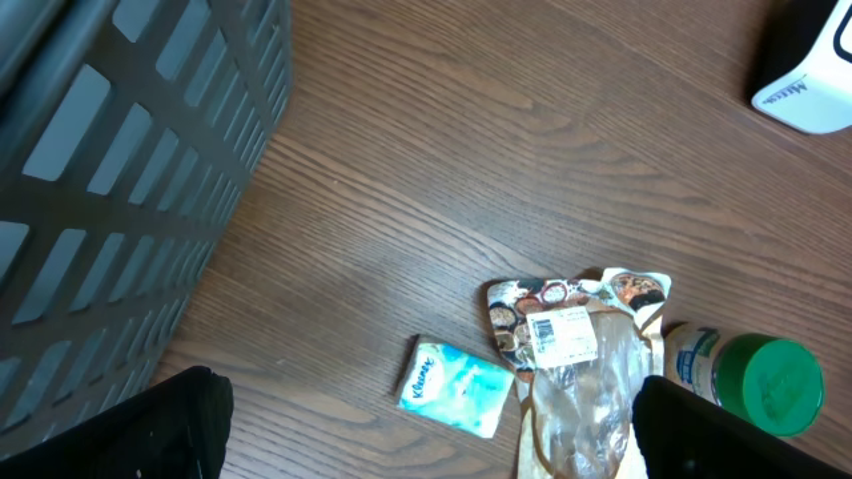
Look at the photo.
- Should someone behind the camera, looking the same way, grab the grey slatted basket seen at (147, 81) with their left or right hand to avoid reaching across their body?
- left
- If the glossy teal tissue pack seen at (454, 386) were moved to the other side of the green-lidded jar seen at (752, 371), which way would it travel in the picture, right or left?
- right
- The grey slatted basket seen at (147, 81) would end up on which side, left or right, if the picture were turned through 180°?
- right
